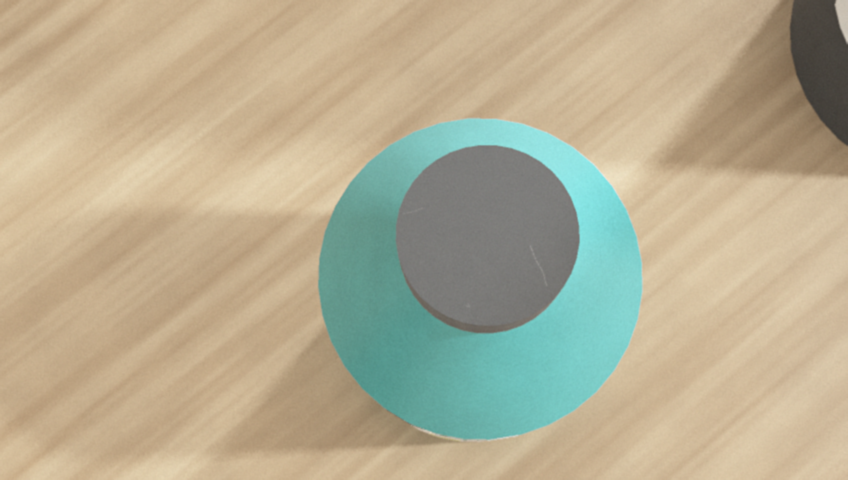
What gripper opening do I need for the bottle at (480, 279) in inches? -> 2.5 inches
